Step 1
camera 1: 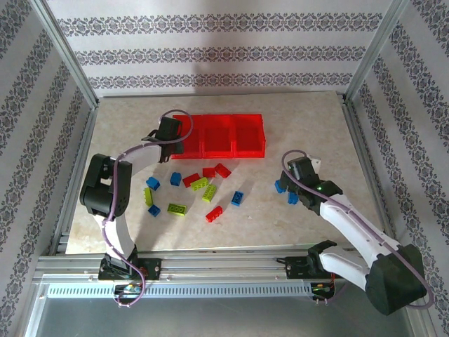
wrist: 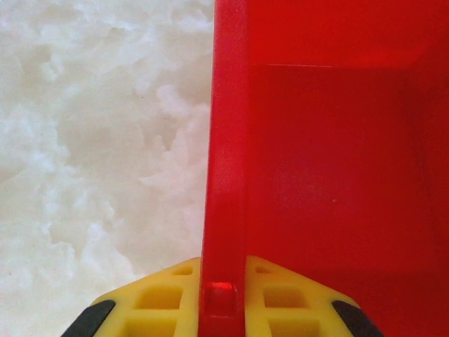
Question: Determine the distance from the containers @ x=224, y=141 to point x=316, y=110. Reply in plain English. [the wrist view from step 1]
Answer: approx 102 millimetres

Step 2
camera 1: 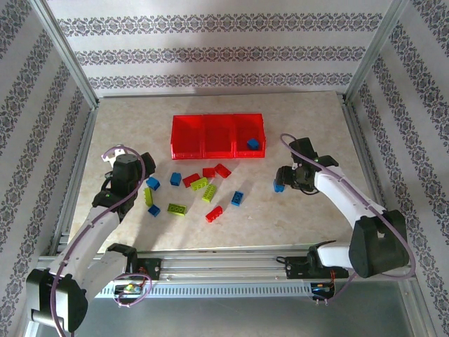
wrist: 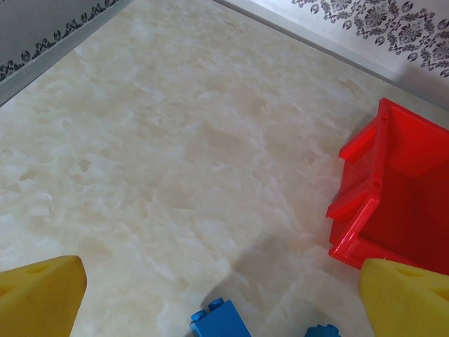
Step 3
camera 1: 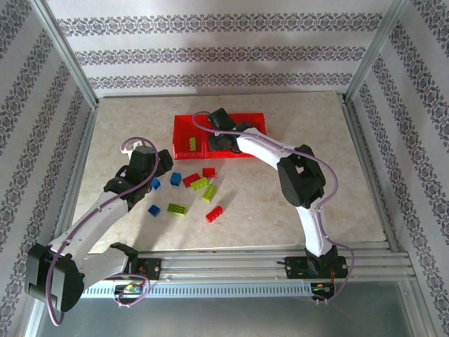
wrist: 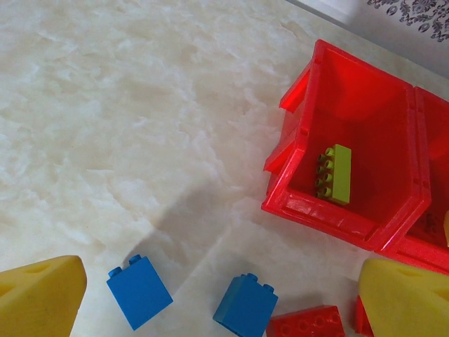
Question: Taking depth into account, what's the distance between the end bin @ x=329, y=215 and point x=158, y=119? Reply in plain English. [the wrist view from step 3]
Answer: Around 192 millimetres, point to point.

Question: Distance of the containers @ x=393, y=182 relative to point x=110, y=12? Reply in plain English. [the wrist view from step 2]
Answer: ~509 millimetres

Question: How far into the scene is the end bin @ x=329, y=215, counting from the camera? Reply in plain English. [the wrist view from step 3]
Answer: Close to 251 millimetres.

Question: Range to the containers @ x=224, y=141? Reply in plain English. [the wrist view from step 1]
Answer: That's 76 millimetres.

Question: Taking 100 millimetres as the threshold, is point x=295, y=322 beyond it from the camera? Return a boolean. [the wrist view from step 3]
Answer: True

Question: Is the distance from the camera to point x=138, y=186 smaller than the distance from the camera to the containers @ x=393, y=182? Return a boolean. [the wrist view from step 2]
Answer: True

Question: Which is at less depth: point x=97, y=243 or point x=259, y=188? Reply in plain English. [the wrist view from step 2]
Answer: Pretty sure it's point x=97, y=243.

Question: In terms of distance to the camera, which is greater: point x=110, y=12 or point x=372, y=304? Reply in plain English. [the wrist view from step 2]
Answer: point x=110, y=12

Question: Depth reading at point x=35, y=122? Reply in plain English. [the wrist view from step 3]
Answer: It's 252 millimetres away.

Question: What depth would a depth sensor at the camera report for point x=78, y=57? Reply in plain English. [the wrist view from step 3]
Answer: Maybe 291 millimetres.

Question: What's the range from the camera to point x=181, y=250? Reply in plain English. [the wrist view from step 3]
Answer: Depth: 243 millimetres.

